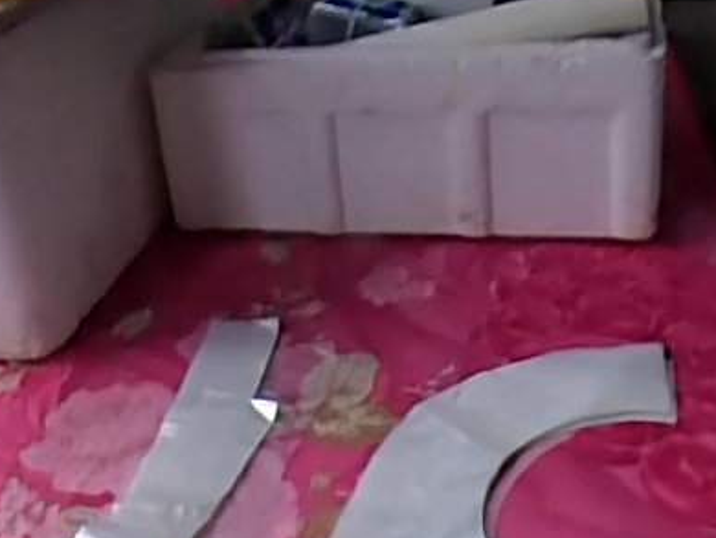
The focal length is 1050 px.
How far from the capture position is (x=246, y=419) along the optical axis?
0.64 m

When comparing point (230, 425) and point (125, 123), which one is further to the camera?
point (125, 123)

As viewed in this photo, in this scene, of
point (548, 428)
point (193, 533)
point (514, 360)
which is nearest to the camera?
point (193, 533)

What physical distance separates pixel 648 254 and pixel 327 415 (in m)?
0.29

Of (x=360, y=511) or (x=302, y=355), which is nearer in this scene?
(x=360, y=511)

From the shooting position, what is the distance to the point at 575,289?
75.8cm

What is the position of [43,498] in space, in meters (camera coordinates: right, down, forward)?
(-0.180, 0.131, 0.593)

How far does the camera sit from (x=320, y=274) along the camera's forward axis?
2.631 feet

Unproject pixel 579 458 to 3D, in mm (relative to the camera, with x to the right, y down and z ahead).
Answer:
(123, 106, 596)

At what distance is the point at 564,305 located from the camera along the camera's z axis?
29.07 inches

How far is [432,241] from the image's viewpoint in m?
0.83

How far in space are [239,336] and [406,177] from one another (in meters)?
0.22

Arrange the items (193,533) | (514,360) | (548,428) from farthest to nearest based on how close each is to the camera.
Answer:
(514,360)
(548,428)
(193,533)

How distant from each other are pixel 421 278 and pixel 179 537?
308mm

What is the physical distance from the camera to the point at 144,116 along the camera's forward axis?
816 millimetres

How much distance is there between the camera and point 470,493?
0.57 metres

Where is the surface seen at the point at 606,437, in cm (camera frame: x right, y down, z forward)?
(14.2, 9.6, 60.9)

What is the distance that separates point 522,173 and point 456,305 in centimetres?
15.8

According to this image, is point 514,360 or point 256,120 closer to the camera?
point 514,360

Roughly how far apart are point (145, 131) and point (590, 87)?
1.122ft

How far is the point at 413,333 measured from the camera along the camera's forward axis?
722 millimetres

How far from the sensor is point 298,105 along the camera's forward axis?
0.79 meters

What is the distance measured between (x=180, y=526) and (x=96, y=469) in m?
0.09
